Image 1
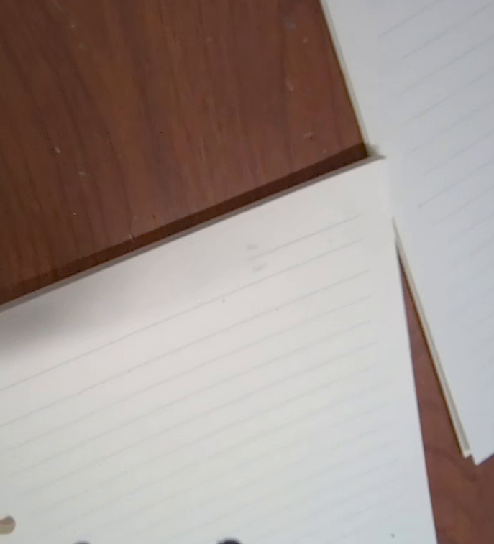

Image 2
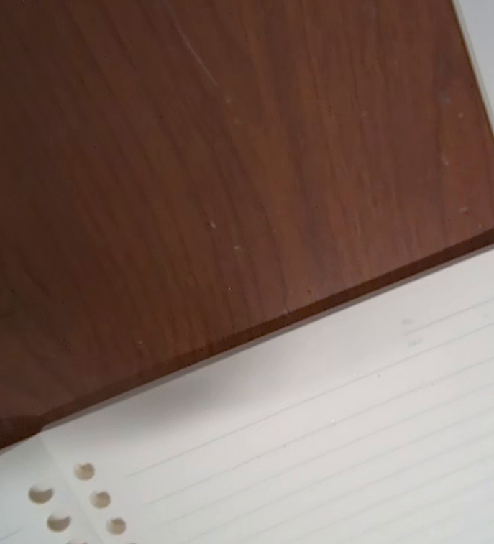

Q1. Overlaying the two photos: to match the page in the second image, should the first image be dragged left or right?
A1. right

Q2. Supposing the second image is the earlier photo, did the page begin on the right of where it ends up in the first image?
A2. yes

